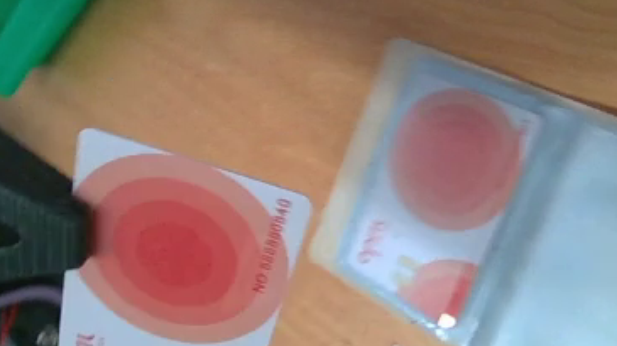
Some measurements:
Does the red disc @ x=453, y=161 span less than 3 cm in width?
[A] No
[B] Yes
=> A
Left or right: in which direction does the red disc need to move to be horizontally centred, with the camera kept still?
[A] left
[B] right
=> A
